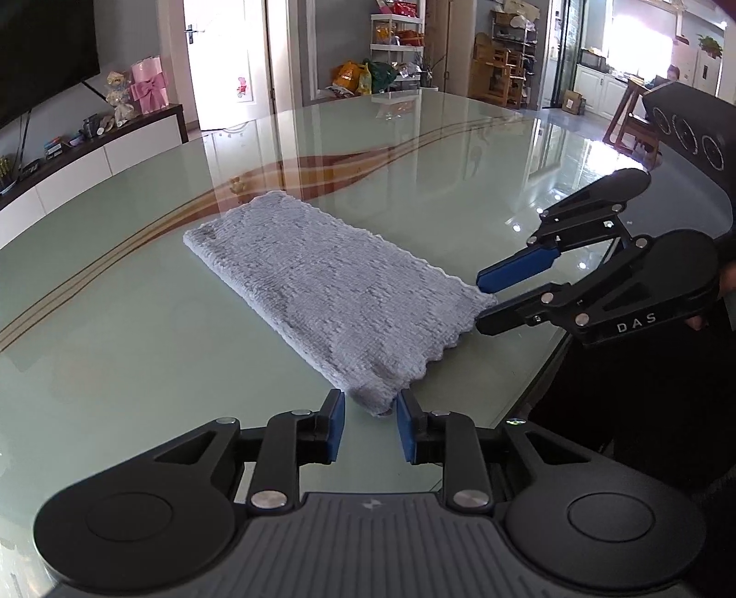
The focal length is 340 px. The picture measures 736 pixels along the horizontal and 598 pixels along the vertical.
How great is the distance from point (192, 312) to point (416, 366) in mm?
159

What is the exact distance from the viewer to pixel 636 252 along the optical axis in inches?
4.89

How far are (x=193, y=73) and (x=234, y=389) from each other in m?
3.128

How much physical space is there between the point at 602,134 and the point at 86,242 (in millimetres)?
4474

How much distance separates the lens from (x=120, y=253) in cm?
27.7

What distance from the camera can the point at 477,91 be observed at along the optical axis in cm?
299.2

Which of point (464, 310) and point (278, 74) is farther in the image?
point (278, 74)

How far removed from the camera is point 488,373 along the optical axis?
189mm

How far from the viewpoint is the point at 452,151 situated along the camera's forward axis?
450 mm

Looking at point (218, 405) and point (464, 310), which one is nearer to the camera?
point (218, 405)

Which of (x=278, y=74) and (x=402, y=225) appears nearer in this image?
(x=402, y=225)

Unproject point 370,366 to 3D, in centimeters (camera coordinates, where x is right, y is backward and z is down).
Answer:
(0.1, -17.6, 2.4)

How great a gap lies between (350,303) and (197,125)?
10.498 feet

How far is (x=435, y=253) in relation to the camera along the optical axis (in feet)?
0.880

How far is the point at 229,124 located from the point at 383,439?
298.3 cm

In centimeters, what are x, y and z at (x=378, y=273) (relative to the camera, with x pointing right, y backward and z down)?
(0.6, -22.5, -3.1)

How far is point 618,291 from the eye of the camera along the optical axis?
124 millimetres

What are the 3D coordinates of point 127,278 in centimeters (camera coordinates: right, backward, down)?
(-21.5, -24.9, -3.7)

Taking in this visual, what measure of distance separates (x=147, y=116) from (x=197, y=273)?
160.3 cm

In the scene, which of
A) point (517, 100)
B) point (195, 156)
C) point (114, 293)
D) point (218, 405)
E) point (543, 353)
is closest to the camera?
point (218, 405)

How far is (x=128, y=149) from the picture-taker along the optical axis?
45.72 inches

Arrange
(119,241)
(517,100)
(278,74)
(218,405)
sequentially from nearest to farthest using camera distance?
1. (218,405)
2. (119,241)
3. (278,74)
4. (517,100)

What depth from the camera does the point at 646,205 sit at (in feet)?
0.441
